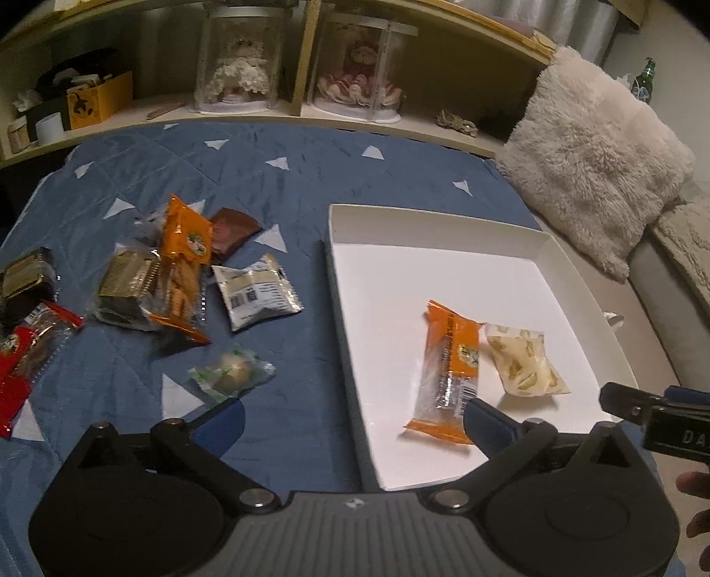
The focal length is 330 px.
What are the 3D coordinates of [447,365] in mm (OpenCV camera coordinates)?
(75, 32, 258)

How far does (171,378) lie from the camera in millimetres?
230

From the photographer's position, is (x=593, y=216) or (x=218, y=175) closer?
(x=218, y=175)

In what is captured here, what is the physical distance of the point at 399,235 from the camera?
1.196ft

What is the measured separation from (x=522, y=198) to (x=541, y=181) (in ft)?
0.19

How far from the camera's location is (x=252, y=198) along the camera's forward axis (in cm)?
36.3

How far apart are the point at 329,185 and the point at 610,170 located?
491 millimetres

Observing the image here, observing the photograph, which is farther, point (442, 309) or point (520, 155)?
point (520, 155)

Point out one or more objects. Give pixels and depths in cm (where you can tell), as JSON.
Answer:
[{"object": "blue bedspread", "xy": [287, 177], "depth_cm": 39.8}, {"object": "brown packet", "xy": [232, 233], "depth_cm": 31.8}, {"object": "silver-white packet", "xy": [254, 290], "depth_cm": 27.1}, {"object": "clear-wrapped dark snack", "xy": [127, 284]}, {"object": "small green-and-clear wrapped sweet", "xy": [230, 373]}]

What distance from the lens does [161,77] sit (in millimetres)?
547

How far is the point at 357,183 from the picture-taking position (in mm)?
430

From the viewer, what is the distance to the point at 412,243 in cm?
37.6

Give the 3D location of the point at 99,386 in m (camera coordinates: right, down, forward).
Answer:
(-0.203, 0.049, 0.204)

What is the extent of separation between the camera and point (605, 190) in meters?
0.43

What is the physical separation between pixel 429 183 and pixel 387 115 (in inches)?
9.09

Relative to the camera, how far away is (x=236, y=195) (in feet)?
1.18

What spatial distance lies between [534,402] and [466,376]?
3.98 inches

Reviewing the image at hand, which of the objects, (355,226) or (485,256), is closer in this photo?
(355,226)
